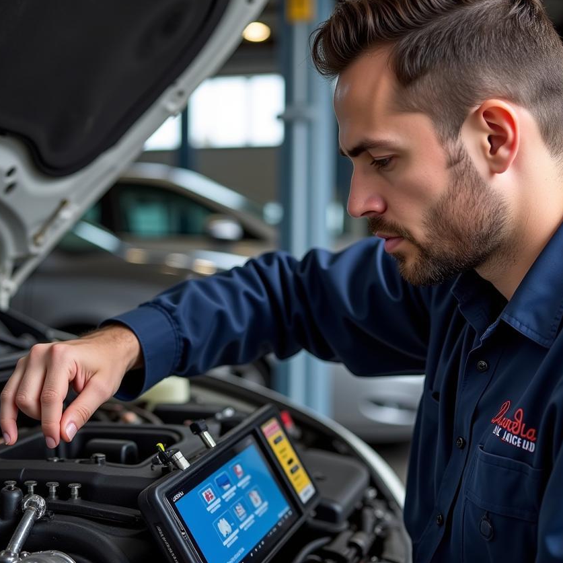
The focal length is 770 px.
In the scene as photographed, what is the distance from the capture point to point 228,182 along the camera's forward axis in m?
14.6

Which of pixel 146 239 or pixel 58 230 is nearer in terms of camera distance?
pixel 58 230

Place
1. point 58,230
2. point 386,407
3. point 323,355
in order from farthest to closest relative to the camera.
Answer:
1. point 386,407
2. point 58,230
3. point 323,355

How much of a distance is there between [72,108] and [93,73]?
0.10 m

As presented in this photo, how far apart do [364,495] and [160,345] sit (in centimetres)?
63

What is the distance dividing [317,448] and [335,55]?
1087mm

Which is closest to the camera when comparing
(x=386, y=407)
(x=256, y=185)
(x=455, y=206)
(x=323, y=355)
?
(x=455, y=206)

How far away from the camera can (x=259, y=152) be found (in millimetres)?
14387

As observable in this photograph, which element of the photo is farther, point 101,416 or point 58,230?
point 58,230

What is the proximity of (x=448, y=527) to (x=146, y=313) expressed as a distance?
2.10 feet

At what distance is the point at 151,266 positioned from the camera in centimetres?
394

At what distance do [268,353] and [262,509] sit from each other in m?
0.45

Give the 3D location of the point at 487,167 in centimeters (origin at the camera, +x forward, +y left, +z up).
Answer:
(106, -28, 16)

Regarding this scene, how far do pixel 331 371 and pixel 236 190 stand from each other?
37.2 feet

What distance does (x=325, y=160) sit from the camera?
3185 millimetres

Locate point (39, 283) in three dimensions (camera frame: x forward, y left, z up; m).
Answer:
(3.98, 1.26, -0.01)

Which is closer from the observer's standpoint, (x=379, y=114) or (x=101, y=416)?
(x=379, y=114)

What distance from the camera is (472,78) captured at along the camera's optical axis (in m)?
1.07

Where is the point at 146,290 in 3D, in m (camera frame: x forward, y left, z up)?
(3.81, 0.67, -0.05)

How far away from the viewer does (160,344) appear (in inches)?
54.1

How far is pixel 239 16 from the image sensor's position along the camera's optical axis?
1.71m

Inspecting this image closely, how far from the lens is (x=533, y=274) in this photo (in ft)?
3.53

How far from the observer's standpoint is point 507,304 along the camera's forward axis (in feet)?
3.62
